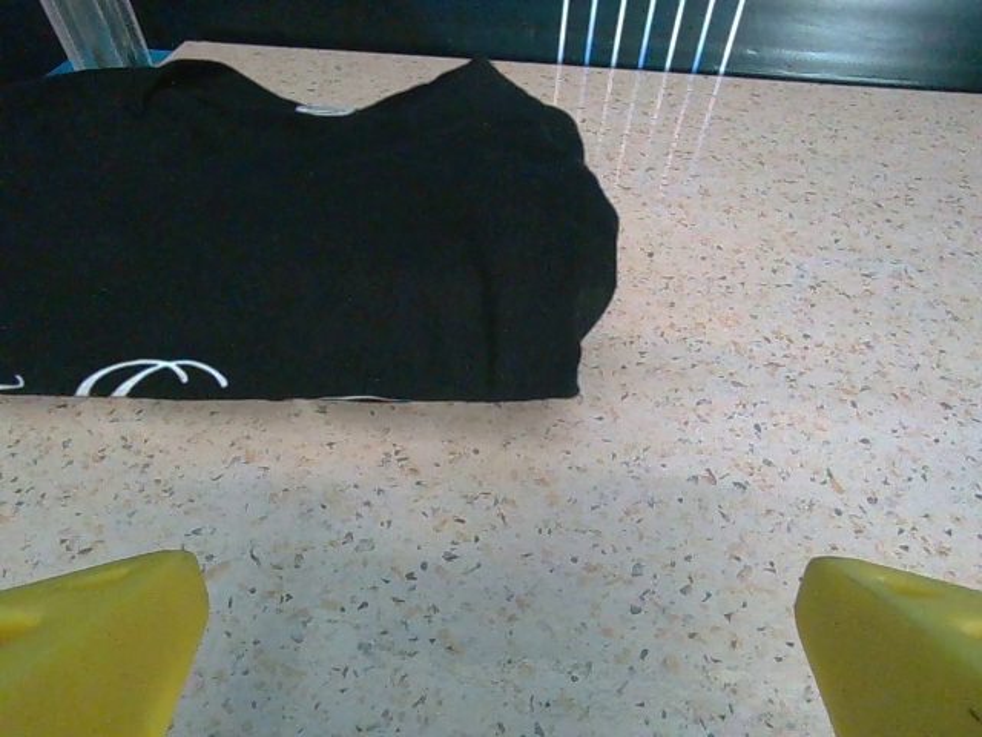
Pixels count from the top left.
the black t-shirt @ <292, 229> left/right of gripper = Left
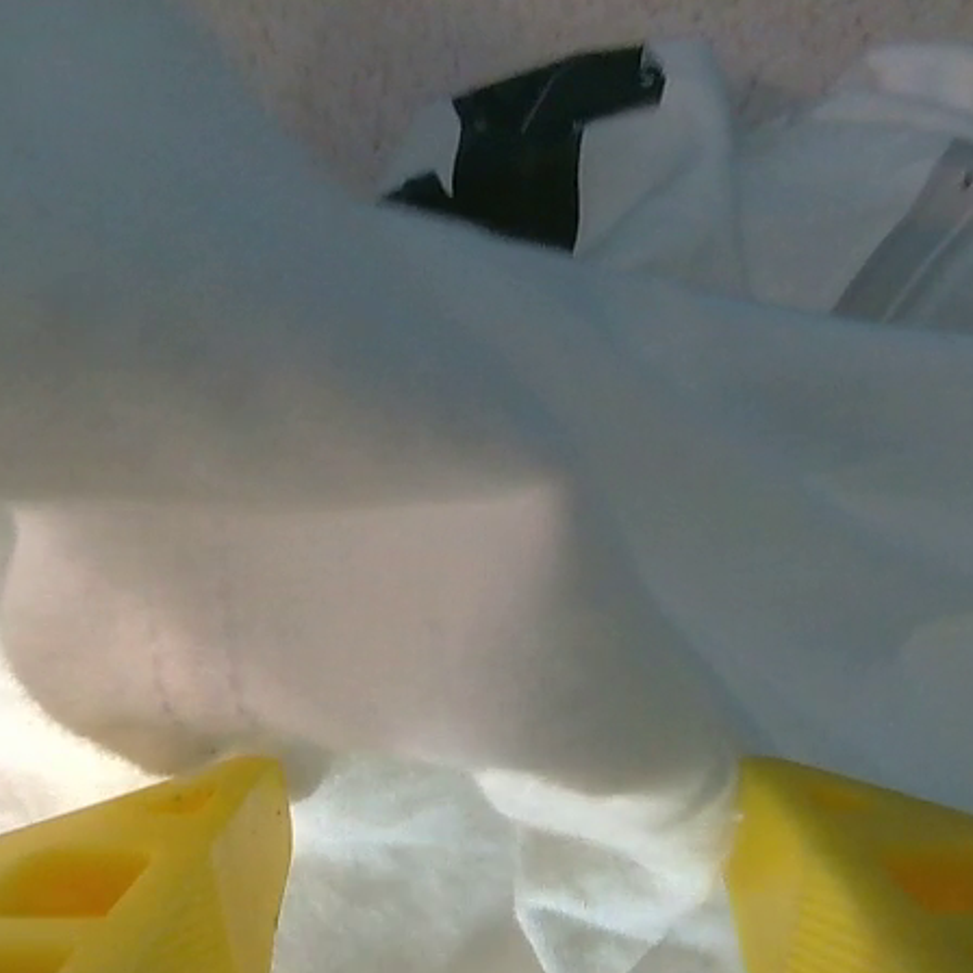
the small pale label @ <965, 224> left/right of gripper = Right
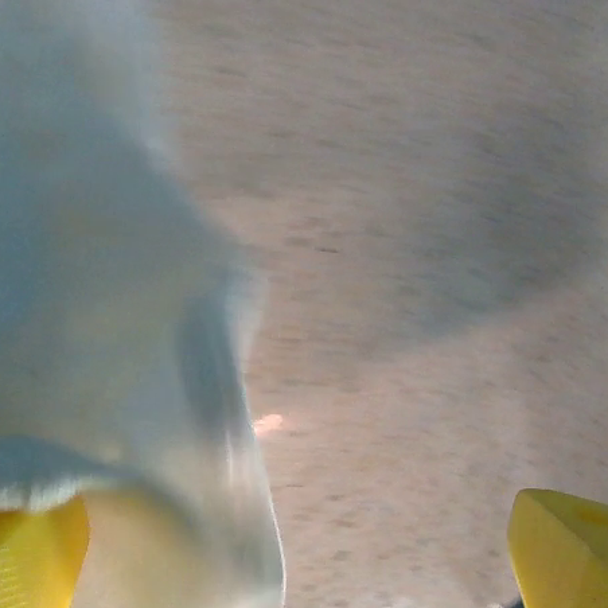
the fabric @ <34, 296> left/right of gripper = Left
